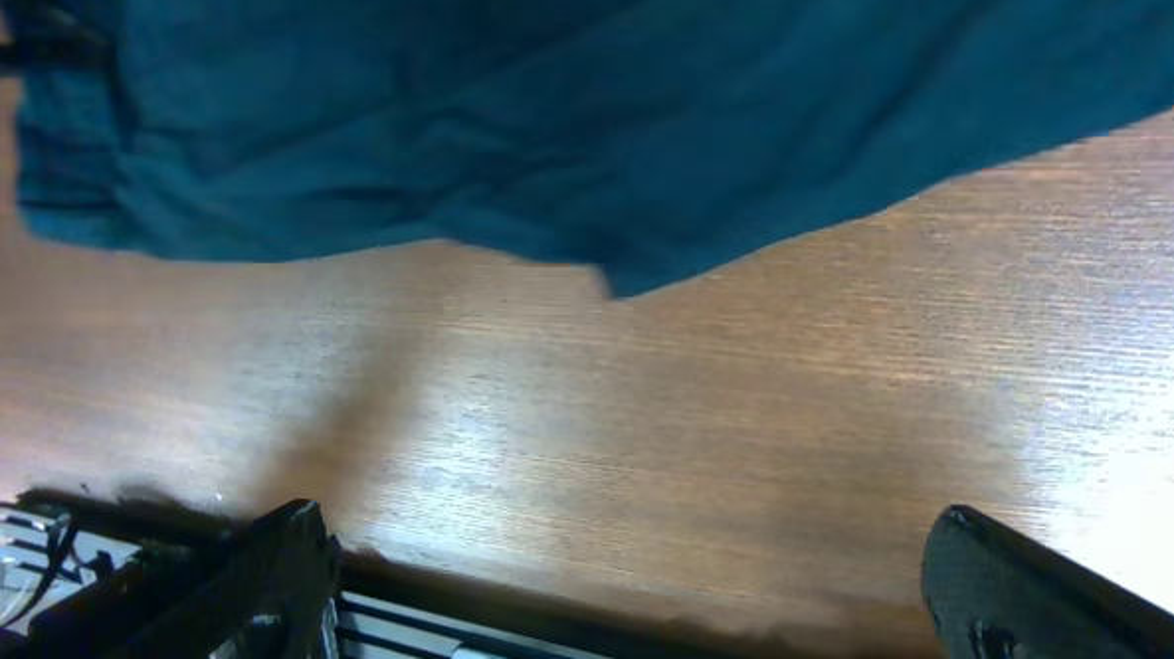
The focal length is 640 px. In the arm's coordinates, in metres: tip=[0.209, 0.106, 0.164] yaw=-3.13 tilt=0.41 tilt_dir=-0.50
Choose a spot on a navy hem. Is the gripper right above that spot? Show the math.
Navy hem: pixel (628, 283)
Spot straight below the gripper: (787, 293)
Offset right in the image ~ -0.068 m
Offset up in the image ~ -0.001 m
Image right, in the arm's axes = (cos(yaw), sin(yaw)) = (cos(-3.13), sin(-3.13)) = (-1.000, -0.012)
Image up, in the arm's axes = (-sin(yaw), cos(yaw)) = (0.012, -1.000)
Move = offset right * image right + offset up * image up = -0.068 * (-1.000, -0.012) + (-0.001) * (0.012, -1.000) = (0.068, 0.002) m
Goal = tip + move = (0.209, 0.106) + (0.068, 0.002) = (0.277, 0.108) m
Length of the move = sqrt(0.068**2 + 0.002**2) = 0.068 m
Lined up (within 0.02 m)? 0.068 >= 0.02, so no
